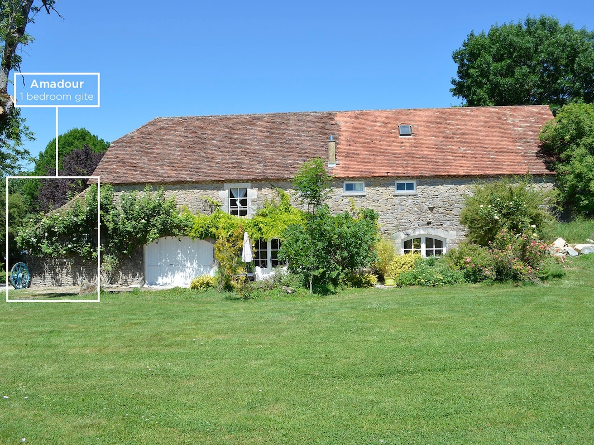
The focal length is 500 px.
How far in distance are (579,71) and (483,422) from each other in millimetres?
25686

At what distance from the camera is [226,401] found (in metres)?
6.14

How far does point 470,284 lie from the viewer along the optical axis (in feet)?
49.0

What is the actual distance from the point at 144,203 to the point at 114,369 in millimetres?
10149

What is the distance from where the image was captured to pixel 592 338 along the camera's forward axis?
8.27 m

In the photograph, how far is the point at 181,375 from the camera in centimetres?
714

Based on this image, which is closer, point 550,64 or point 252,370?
point 252,370

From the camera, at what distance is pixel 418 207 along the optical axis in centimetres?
1780

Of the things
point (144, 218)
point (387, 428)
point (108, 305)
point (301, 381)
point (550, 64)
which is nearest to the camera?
point (387, 428)

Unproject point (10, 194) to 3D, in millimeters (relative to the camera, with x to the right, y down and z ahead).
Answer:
(-14189, -1372, 25227)

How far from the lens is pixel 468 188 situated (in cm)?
1765

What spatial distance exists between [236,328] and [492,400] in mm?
5549

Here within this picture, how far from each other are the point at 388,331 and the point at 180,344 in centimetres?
385

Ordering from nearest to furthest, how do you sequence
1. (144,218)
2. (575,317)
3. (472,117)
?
(575,317), (144,218), (472,117)

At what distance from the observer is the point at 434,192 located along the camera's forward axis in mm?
17786

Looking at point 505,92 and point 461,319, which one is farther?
point 505,92

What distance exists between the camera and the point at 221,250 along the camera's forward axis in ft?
50.4

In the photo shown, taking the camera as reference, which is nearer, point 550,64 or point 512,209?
point 512,209

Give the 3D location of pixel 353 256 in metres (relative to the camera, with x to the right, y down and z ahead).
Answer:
(1.73, 1.03, 15.31)

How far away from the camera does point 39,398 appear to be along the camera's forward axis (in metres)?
6.29

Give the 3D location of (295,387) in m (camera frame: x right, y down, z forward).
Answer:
(-0.02, 2.15, 6.55)

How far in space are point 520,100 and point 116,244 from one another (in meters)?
21.5

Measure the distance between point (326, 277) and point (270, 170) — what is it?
15.8ft
